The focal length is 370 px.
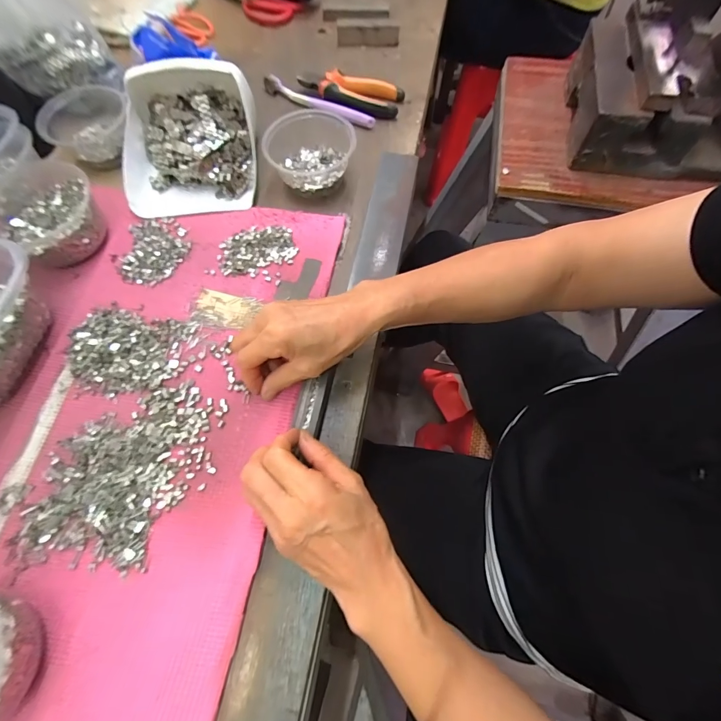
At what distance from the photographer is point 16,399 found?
1.182ft

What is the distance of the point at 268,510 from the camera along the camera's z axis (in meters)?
0.259

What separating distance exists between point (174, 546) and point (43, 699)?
12.4cm

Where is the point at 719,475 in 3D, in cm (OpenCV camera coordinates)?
(18.1, 5.8, 18.6)

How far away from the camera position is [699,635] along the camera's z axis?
177 millimetres

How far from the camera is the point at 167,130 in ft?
1.443

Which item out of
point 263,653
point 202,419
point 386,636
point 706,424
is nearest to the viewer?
point 706,424

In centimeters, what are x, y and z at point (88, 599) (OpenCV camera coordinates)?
(-21.6, 18.9, 29.2)

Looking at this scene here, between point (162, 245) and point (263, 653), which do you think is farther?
point (162, 245)

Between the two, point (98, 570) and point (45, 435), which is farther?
point (45, 435)

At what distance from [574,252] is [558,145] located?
32.9 cm

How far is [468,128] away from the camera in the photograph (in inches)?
48.31

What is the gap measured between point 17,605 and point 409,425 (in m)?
0.877

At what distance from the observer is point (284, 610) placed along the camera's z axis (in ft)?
0.964

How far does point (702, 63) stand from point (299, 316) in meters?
0.554

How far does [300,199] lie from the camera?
17.99 inches

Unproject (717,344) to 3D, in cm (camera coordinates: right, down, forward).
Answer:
(21.9, -1.0, 22.6)

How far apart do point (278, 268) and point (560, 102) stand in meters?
0.523

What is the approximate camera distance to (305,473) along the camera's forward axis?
260mm

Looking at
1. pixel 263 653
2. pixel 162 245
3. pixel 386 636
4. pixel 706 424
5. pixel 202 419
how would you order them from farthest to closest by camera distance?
1. pixel 162 245
2. pixel 202 419
3. pixel 263 653
4. pixel 386 636
5. pixel 706 424

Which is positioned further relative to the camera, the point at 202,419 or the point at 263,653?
the point at 202,419

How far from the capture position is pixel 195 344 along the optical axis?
37.4cm

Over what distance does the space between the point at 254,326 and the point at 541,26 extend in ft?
3.480
